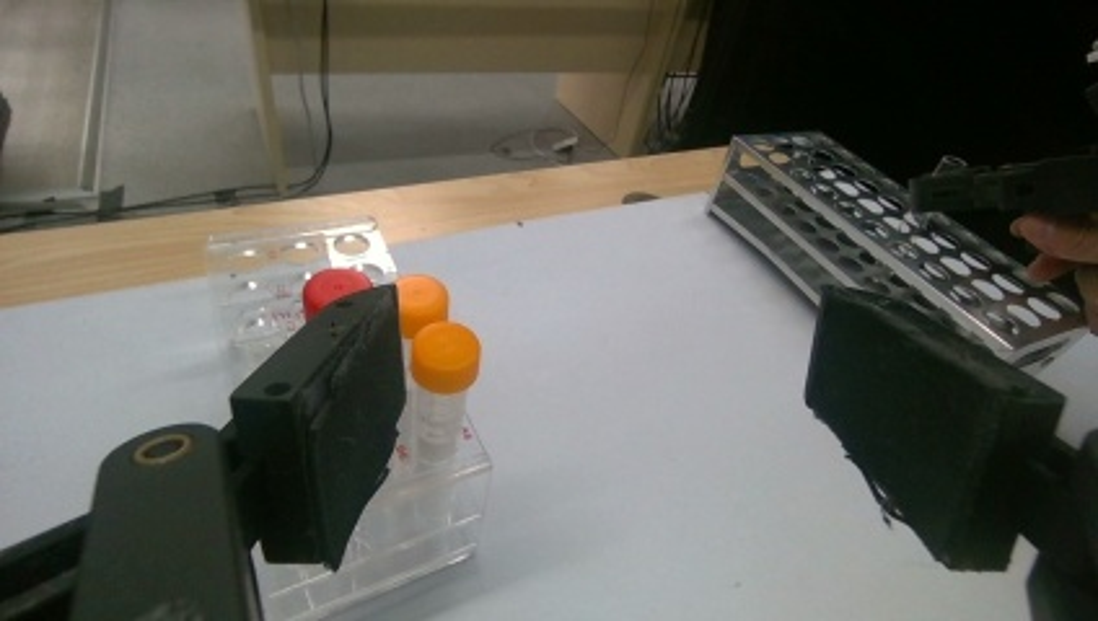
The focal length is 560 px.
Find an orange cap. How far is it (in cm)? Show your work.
Location: (444, 342)
Opposite edges: (441, 392), (449, 320)
Span in pixels = sqrt((449 - 441)^2 + (392 - 320)^2) = 72 px
True span ≈ 2.2 cm
Distance from the camera = focal length * true span / span in pixels = 560 * 2.2 / 72 = 17.1 cm
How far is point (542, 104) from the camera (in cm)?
228.9
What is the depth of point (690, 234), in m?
0.47
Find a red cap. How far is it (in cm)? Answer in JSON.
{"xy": [324, 283], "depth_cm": 16.8}
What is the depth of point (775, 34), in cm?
132.3
